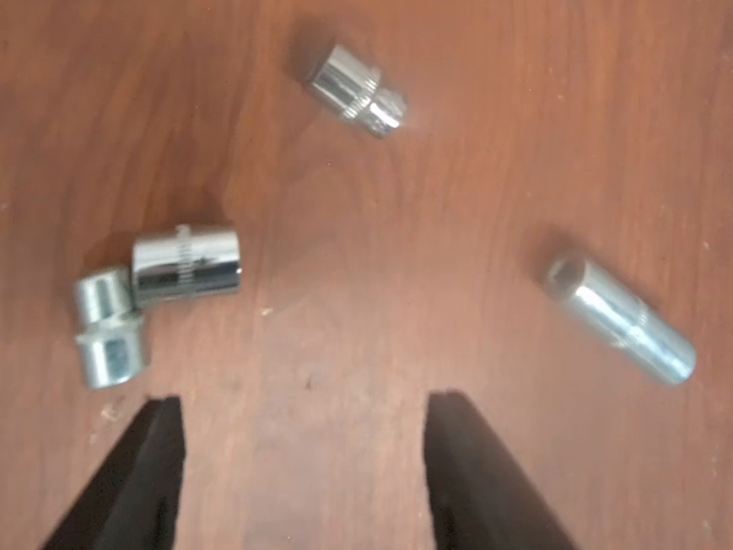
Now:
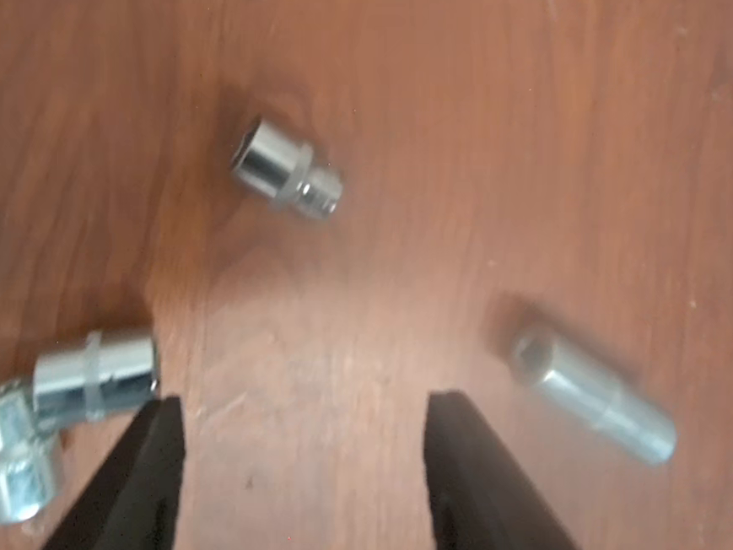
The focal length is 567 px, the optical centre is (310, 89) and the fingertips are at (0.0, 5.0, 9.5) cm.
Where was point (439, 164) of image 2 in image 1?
[484, 99]
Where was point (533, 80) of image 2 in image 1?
[567, 31]
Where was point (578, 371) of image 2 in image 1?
[607, 290]
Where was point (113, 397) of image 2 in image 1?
[202, 281]
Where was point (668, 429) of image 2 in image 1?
[687, 352]
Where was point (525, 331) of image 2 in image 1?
[559, 256]
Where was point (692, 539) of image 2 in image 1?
[706, 470]
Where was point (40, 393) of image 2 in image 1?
[139, 270]
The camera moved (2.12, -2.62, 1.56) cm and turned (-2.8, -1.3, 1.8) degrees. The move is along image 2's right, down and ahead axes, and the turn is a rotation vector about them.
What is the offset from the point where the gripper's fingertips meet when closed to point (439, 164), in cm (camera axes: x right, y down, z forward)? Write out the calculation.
In image 1: (484, 99)
Lens distortion: small
Corrected for the turn = (484, 99) rotated by (2.8, 1.3, -1.8) degrees = (498, 66)
Disparity in y = 66 - 164 = -98 px
Pixels from centre = 66 - 89 = -23 px
Depth = (focal length × move down - pixels from centre × move ahead) / disparity = (567 × (-2.62) - (-23) × 1.56) / (-98) = (-1485.54 - (-35.88)) / (-98) = -1449.66 / (-98) = 14.8 cm
Right of the camera ≈ 3.4 cm
Down from the camera ≈ 1.8 cm
Offset = (right, down, depth) - fingertips = (3.4, 1.8, 14.8) - (0.0, 5.0, 9.5) = (3.4, -3.2, 5.3) cm
Is that point where the fingertips would close? no
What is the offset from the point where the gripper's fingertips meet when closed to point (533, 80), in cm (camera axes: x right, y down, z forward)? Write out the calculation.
In image 1: (567, 31)
Lens distortion: small
Corrected for the turn = (567, 31) rotated by (2.8, 1.3, -1.8) degrees = (582, -6)
Disparity in y = -6 - 80 = -86 px
Pixels from centre = -6 - 89 = -95 px
Depth = (focal length × move down - pixels from centre × move ahead) / disparity = (567 × (-2.62) - (-95) × 1.56) / (-86) = (-1485.54 - (-148.2)) / (-86) = -1337.34 / (-86) = 15.6 cm
Right of the camera = (x - centre x) × depth / focal length = (533 - 310) × 15.6 / 567 = 6.1 cm
Down from the camera = (y - centre y) × depth / focal length = (80 - 89) × 15.6 / 567 = -0.2 cm
Offset = (right, down, depth) - fingertips = (6.1, -0.2, 15.6) - (0.0, 5.0, 9.5) = (6.1, -5.2, 6.1) cm
Is that point where the fingertips would close? no
